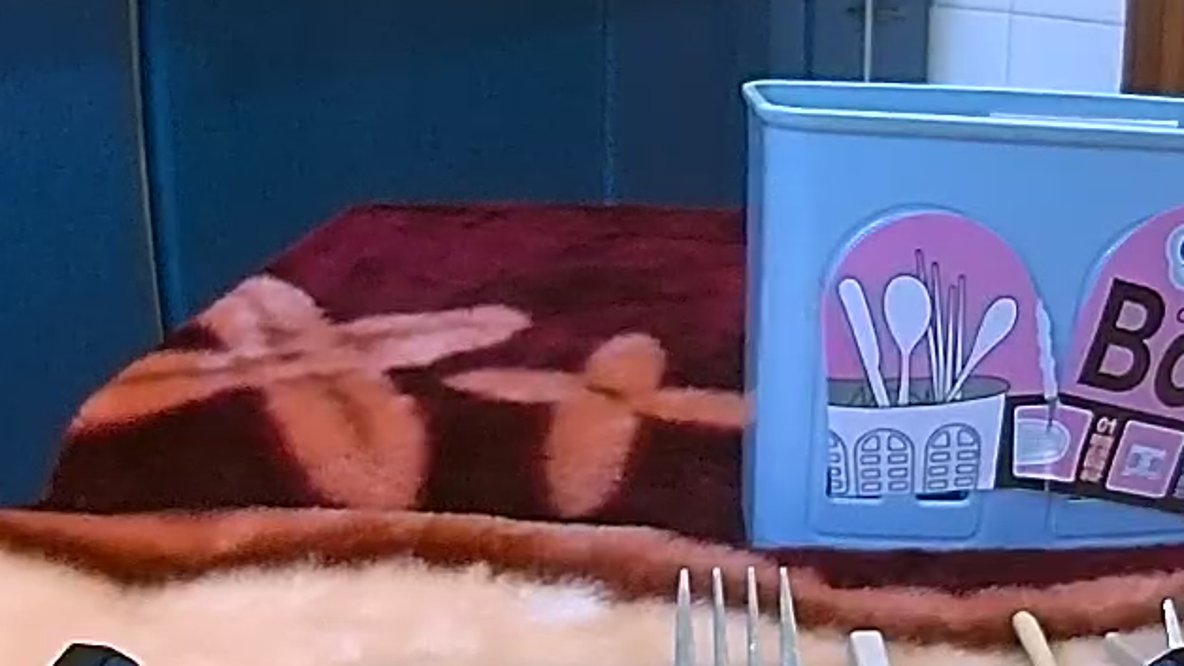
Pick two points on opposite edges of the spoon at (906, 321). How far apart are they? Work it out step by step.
Real size ≈ 3.0 cm
Opposite edges: (906, 274), (906, 400)
Size in the image = 400 - 274 = 126 px
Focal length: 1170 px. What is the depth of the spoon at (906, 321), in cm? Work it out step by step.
Distance from the camera = focal length * real size / size in the image = 1170 * 3.0 / 126 = 27.9 cm
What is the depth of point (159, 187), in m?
0.689
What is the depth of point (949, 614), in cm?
24.5
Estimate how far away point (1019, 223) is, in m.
0.253
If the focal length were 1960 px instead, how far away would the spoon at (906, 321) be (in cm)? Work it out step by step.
Distance from the camera = focal length * real size / size in the image = 1960 * 3.0 / 126 = 46.7 cm
